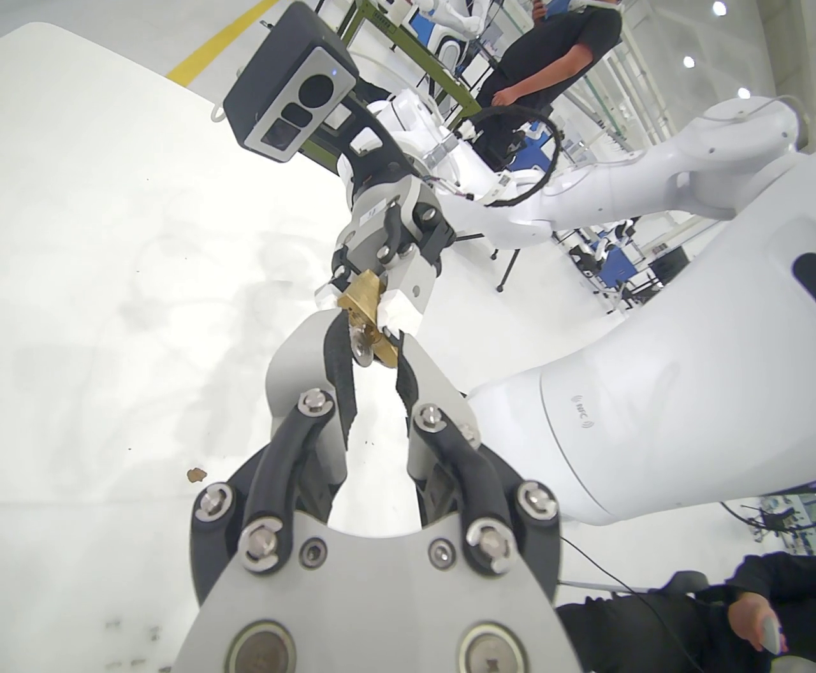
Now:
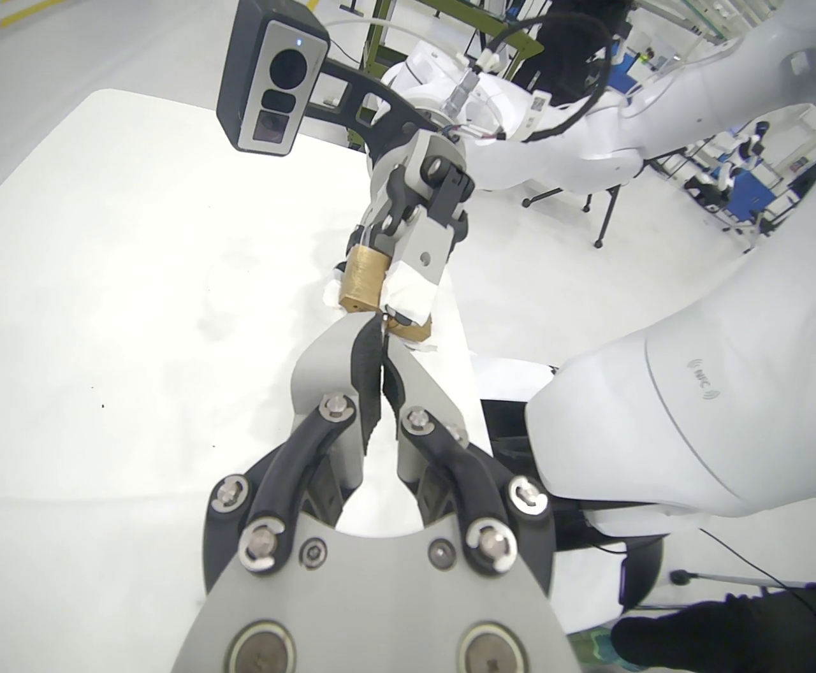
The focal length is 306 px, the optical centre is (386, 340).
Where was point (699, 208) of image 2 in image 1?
[578, 271]
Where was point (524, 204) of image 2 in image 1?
hidden
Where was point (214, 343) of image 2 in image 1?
[139, 333]
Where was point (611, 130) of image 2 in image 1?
[533, 203]
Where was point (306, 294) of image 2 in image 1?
[248, 294]
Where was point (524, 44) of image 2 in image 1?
[467, 103]
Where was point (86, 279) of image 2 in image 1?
out of view
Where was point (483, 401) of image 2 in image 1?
hidden
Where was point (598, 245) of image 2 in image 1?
[499, 289]
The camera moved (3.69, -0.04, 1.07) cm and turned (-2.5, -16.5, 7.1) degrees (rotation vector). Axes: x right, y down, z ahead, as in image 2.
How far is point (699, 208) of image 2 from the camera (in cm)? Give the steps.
Match in image 1: (578, 271)
Lens distortion: too large to triangulate
Depth: about 408.2 cm
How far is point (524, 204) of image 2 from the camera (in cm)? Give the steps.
Match in image 1: hidden, so can't triangulate
Depth: about 218.0 cm
